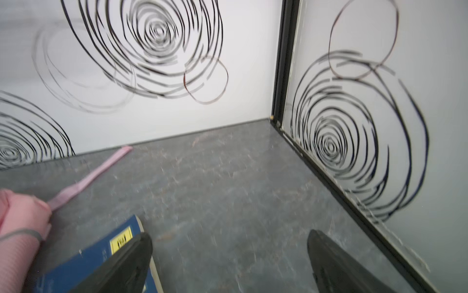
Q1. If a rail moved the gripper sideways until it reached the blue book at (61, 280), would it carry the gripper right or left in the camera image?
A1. left

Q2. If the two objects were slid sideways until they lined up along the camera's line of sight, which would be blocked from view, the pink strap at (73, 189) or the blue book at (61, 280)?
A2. the pink strap

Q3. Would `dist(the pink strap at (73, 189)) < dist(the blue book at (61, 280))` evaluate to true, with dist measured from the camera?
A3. no

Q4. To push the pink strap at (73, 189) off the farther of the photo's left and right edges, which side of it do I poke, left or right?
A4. left

